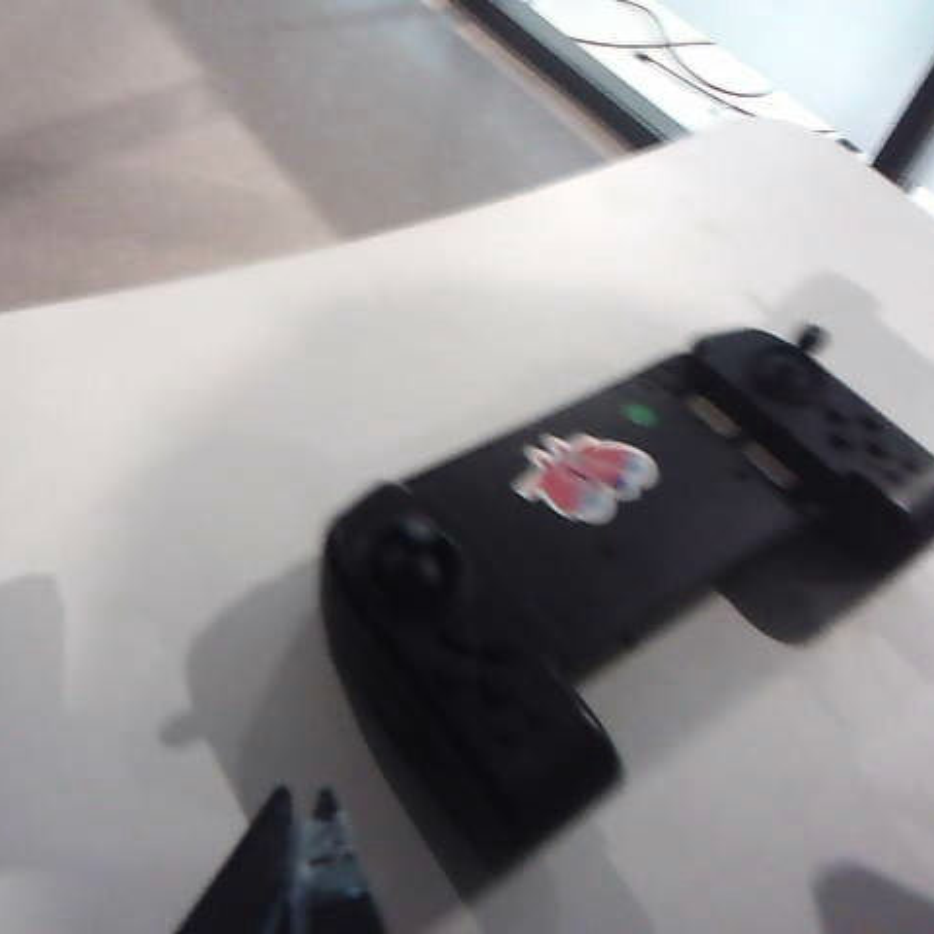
Give the depth of the red cartoon sticker relative to the camera. (in inches)
Answer: About 11.6 inches.
How far should the hand move laterally to line up with the red cartoon sticker, in inches?
Answer: Right: 2.9 inches.
How far to the side of the end effector does the green light lie, in inches?
Answer: Right: 3.9 inches.
What forward advance puts the fingertips level with the green light, in inches?
Answer: About 8.8 inches.
